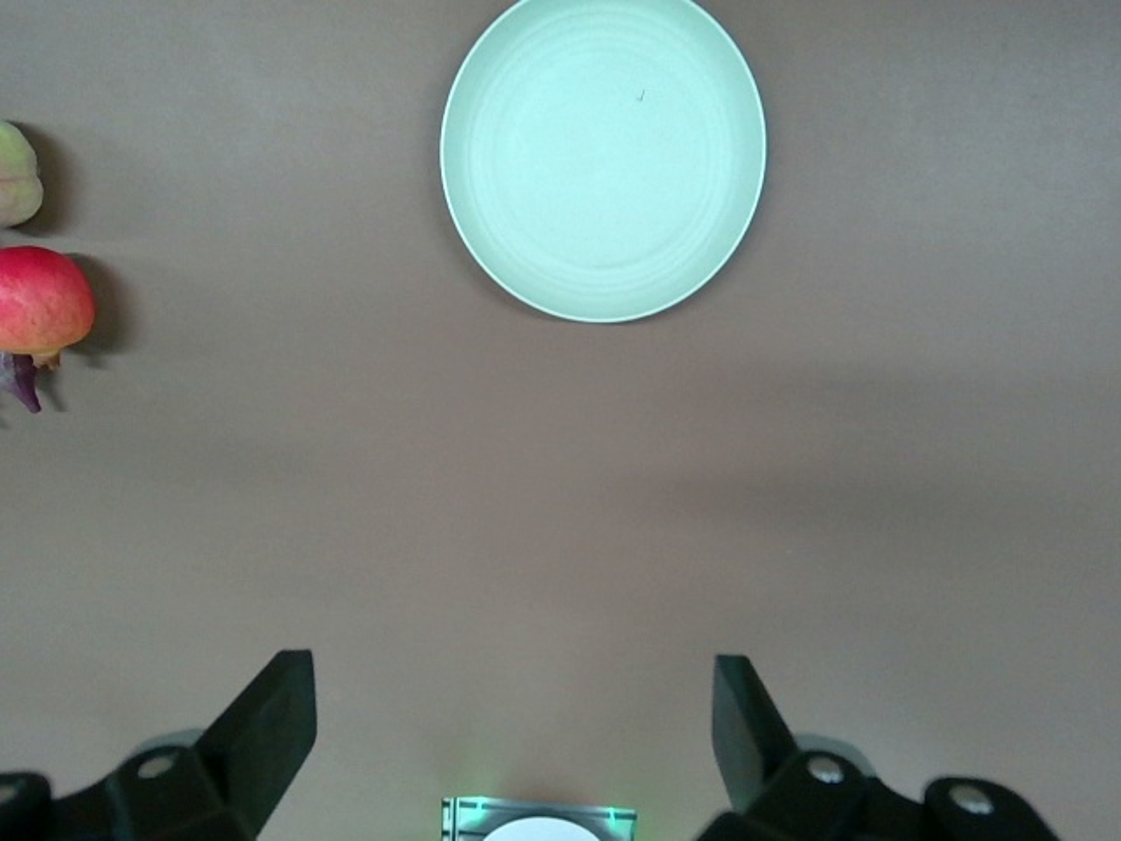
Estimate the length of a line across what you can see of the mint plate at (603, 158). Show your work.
True size ≈ 22.9 cm
Opposite edges: (440, 162), (766, 162)
Size in the image = 766 - 440 = 326 px
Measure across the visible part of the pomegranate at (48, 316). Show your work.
True size ≈ 7.9 cm
Opposite edges: (48, 249), (48, 358)
Size in the image = 358 - 249 = 109 px
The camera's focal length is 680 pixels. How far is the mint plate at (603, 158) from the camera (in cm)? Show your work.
Distance from the camera = focal length × true size / size in the image = 680 × 22.9 / 326 = 47.8 cm
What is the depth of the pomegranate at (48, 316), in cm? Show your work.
Distance from the camera = focal length × true size / size in the image = 680 × 7.9 / 109 = 49.3 cm
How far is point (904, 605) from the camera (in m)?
0.596
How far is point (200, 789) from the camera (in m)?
0.103
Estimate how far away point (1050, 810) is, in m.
0.660
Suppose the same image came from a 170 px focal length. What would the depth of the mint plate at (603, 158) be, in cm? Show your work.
Distance from the camera = focal length × true size / size in the image = 170 × 22.9 / 326 = 11.9 cm
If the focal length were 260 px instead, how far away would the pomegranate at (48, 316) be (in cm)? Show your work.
Distance from the camera = focal length × true size / size in the image = 260 × 7.9 / 109 = 18.8 cm
